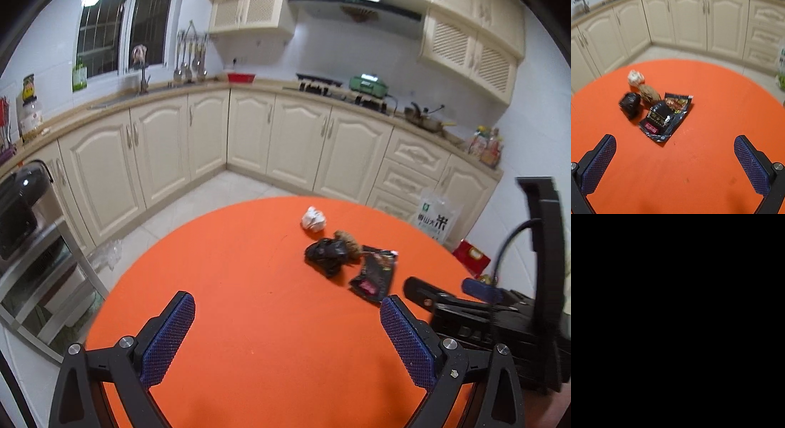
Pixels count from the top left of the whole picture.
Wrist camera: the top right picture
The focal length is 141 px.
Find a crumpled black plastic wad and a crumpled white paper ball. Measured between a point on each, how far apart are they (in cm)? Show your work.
Crumpled black plastic wad: at (630, 104), depth ≈ 22.2 cm
Crumpled white paper ball: at (635, 78), depth ≈ 27.4 cm
Offset in the image plane ≈ 5.0 cm
Depth offset = 27.4 - 22.2 = 5.2 cm
Total distance = √(offset in the image plane² + depth offset²) = √(5.0² + 5.2²) = 7.2 cm
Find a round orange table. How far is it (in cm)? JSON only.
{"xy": [698, 177], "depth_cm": 15.8}
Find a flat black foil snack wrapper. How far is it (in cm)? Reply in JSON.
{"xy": [666, 117], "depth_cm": 21.8}
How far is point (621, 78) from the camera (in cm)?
32.2
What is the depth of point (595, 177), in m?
0.072
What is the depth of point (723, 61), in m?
1.433
